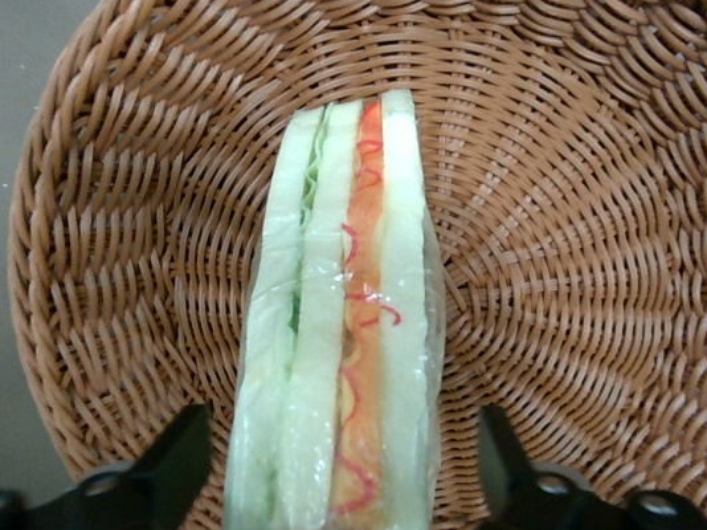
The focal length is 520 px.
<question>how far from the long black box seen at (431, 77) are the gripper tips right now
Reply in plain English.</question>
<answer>I don't see the long black box anywhere in the frame.</answer>
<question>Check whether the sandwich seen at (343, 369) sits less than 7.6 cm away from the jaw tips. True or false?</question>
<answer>True</answer>
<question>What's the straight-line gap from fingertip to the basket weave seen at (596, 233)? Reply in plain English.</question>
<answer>It measures 12.2 cm.</answer>
